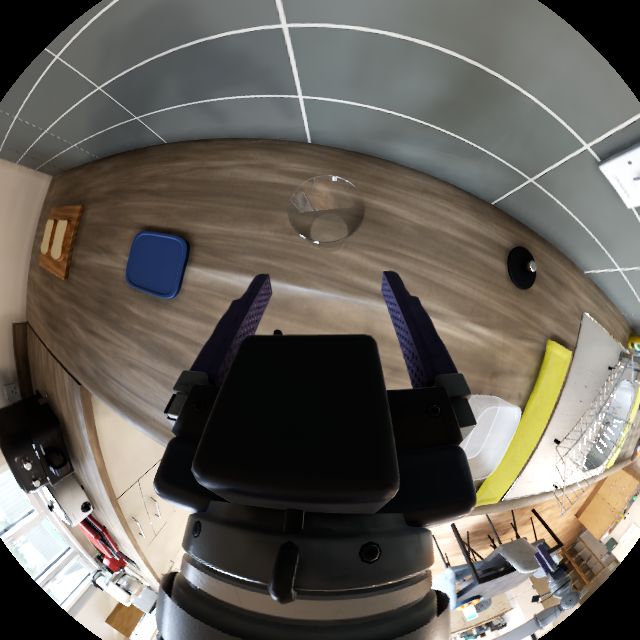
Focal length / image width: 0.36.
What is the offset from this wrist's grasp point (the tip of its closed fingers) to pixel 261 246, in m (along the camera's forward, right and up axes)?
(0.139, -0.085, 0.074)

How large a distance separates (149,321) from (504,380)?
61.1 cm

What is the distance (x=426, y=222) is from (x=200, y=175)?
1.203 ft

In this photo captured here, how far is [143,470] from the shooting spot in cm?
69.5

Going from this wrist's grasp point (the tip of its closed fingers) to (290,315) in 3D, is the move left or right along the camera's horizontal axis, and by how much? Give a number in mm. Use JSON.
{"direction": "left", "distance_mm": 44}

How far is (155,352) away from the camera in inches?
13.12

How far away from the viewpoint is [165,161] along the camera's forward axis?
1.001ft

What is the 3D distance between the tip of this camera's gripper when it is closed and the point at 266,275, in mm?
43

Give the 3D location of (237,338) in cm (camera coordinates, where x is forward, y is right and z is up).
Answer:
(10.6, -3.9, -0.9)

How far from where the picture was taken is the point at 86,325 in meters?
0.349

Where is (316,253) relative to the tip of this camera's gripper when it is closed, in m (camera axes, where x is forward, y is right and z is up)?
(0.135, -0.009, 0.061)

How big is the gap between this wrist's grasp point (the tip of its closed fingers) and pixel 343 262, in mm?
144

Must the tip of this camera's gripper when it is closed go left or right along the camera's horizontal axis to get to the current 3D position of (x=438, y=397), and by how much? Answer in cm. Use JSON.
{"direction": "right", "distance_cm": 3.0}

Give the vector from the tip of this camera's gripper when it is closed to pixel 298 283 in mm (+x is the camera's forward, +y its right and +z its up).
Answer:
(140, -33, 21)

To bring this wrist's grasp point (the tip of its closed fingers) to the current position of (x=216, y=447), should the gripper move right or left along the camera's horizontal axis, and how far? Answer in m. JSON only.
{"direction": "left", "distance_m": 0.020}

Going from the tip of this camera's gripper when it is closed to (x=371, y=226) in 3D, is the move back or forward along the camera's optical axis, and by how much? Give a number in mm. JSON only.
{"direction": "forward", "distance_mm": 127}

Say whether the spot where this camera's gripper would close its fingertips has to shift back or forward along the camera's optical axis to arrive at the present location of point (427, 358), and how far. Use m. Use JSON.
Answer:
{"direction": "back", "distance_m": 0.080}

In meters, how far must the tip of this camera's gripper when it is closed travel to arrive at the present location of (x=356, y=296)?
0.143

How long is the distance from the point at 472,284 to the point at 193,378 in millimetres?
350

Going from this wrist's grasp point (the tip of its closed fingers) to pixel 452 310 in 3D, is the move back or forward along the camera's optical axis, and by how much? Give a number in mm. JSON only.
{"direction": "forward", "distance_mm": 127}
